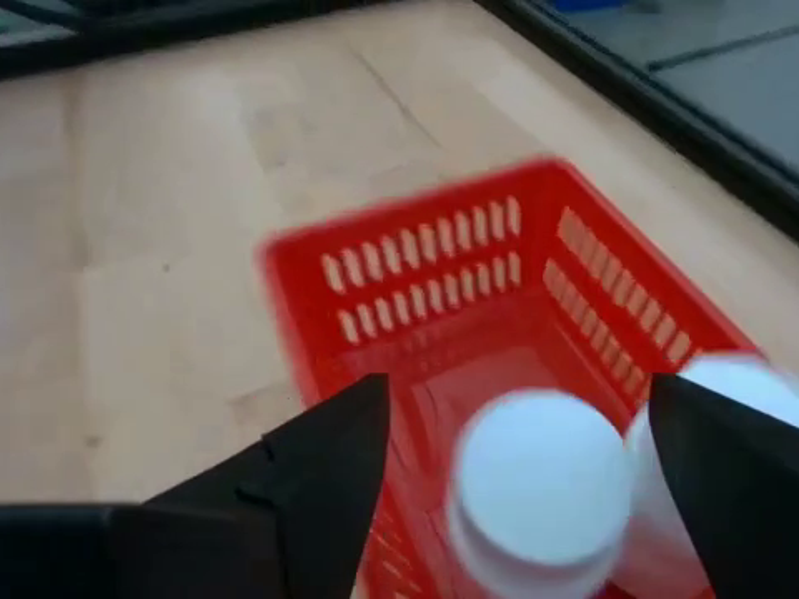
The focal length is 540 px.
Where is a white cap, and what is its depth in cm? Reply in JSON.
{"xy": [541, 476], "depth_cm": 11.0}
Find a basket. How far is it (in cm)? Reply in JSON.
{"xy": [486, 288], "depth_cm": 21.4}
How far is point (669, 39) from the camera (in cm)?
229.8
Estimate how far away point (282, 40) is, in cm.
38.1
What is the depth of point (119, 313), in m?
0.221
